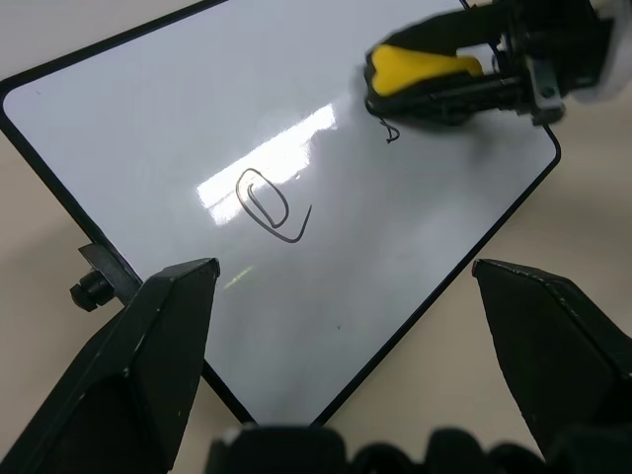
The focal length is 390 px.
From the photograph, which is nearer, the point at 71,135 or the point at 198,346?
the point at 198,346

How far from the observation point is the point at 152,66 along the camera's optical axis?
16.2 centimetres

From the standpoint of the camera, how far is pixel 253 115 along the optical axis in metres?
0.18

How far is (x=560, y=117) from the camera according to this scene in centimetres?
18.9

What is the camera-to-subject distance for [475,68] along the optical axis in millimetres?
204

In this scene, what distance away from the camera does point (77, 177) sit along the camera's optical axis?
0.14m

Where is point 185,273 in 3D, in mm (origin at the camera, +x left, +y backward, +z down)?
(28, -83, 8)

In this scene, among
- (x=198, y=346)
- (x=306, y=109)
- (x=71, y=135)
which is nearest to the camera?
(x=198, y=346)

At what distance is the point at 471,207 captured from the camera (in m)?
0.23

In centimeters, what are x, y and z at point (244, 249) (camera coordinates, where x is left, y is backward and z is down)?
(3.1, -17.0, 0.5)

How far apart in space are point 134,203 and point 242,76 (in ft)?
0.26

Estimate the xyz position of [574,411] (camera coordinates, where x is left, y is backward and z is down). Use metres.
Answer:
(-0.044, -0.066, 0.030)

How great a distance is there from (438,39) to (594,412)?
0.19m

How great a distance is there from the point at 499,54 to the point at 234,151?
0.15m

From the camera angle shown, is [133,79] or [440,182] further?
[440,182]

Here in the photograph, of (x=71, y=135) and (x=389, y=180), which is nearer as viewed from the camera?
(x=71, y=135)

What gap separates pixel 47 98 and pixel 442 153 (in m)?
0.19

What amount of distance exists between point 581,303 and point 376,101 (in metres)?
0.16

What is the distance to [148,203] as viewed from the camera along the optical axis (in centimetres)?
15.3

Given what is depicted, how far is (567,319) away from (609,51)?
18.5cm

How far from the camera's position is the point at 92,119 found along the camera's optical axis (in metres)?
0.15

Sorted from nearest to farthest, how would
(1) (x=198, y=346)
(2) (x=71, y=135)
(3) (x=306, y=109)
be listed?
(1) (x=198, y=346)
(2) (x=71, y=135)
(3) (x=306, y=109)

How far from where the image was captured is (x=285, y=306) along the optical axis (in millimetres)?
175
